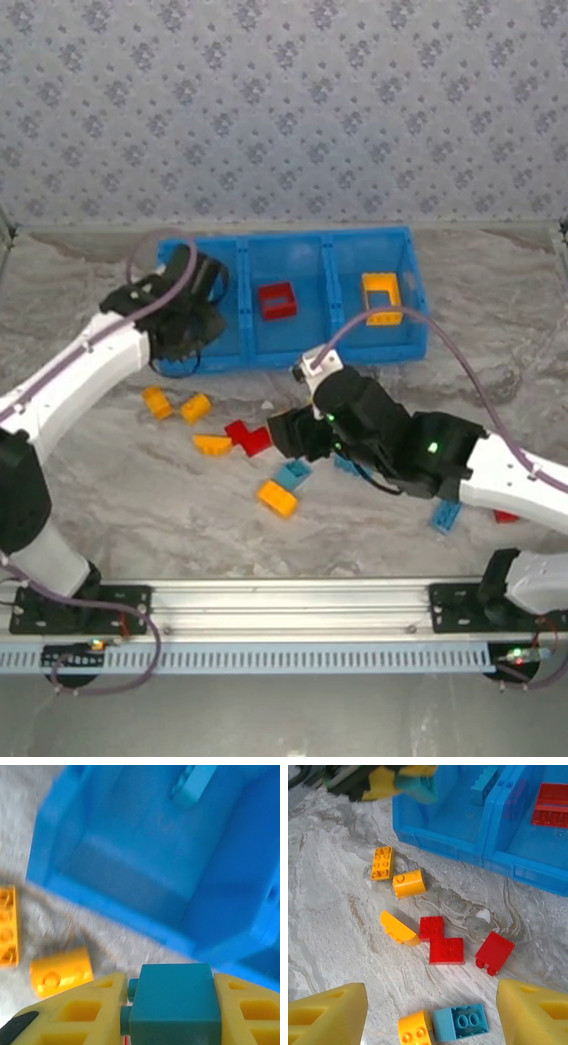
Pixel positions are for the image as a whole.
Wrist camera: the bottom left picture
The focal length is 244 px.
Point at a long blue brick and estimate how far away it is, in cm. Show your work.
Position in the image: (197, 775)
Edge pixels: (186, 766), (209, 780)
Size in pixels = √((209 − 186)² + (780 − 766)²) = 27 px
Real size ≈ 2.6 cm
Depth = focal length × real size ÷ size in pixels = 244 × 2.6 ÷ 27 = 23.5 cm
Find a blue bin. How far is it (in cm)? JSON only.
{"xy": [120, 906], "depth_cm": 18.6}
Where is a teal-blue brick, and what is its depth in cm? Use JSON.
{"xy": [173, 986], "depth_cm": 7.8}
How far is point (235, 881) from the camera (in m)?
0.204
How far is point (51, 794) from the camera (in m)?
0.119
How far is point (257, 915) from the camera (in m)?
0.161
